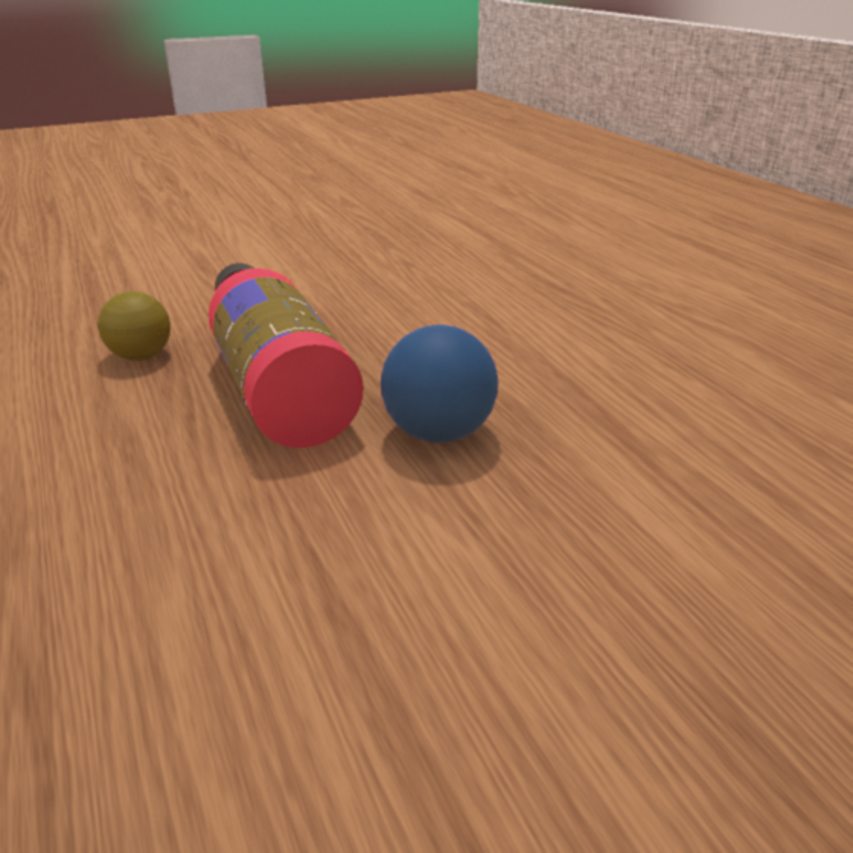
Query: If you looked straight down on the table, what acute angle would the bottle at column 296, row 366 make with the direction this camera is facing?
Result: 23°
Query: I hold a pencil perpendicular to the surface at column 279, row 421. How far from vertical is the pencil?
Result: 90°
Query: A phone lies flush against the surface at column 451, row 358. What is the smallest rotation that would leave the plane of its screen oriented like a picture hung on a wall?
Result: 52°
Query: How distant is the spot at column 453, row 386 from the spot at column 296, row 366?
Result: 7.2 cm
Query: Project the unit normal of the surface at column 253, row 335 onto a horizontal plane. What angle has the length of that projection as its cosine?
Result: 53°
